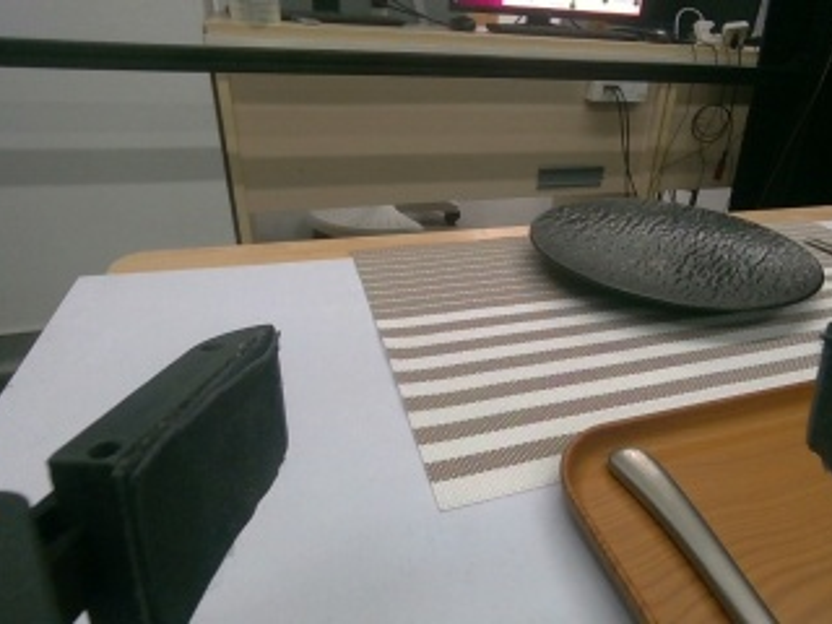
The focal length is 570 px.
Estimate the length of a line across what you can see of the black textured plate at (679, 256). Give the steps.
Physical size ~ 20.0 cm
Edge pixels: (530, 232), (823, 278)
Size in pixels = sqrt((823 - 530)**2 + (278 - 232)**2) = 297 px
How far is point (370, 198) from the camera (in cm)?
145.8
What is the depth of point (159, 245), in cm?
128.7
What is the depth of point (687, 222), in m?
0.48
